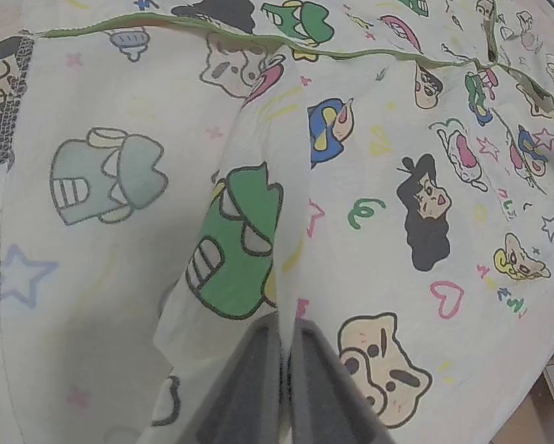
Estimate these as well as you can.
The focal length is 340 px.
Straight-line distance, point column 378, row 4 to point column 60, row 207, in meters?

0.274

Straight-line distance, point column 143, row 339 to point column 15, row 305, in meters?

0.043

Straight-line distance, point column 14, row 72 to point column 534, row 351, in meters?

0.321

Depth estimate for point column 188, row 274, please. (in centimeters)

12.0

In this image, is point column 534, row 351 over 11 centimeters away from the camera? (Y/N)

Y

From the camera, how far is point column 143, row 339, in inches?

4.3

